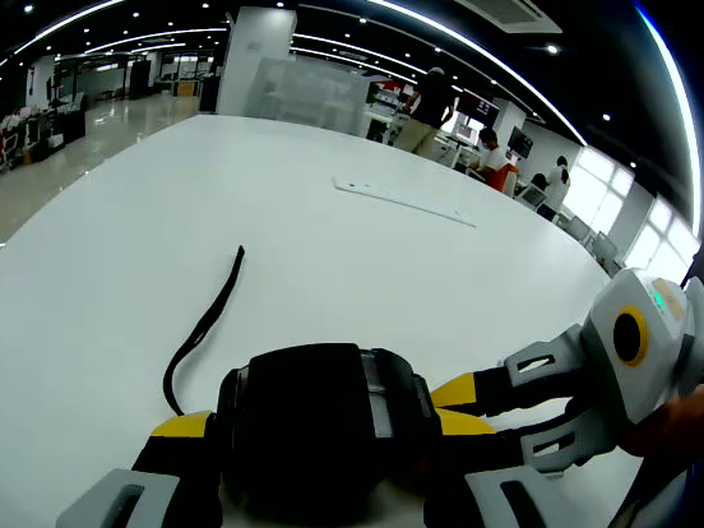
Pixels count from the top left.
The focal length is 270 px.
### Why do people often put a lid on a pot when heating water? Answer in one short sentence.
A lid keeps heat and steam in, so the water boils sooner.

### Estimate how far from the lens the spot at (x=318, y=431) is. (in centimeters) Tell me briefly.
About 6.3 cm from the camera.

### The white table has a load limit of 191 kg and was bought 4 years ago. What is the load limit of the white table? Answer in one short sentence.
The white table's load limit is 191 kg.

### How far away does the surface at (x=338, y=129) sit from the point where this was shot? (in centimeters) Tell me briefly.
Looks like 96.8 cm.

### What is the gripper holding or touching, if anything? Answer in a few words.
A bulky black object

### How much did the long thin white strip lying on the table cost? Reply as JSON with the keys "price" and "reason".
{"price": null, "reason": "The photo doesn't show what it cost, so I can't tell."}

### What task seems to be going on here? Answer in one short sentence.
Someone seems to be using grippers to grasp or handle a black object on a white table.

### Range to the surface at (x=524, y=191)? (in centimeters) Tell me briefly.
It's 314.8 cm away.

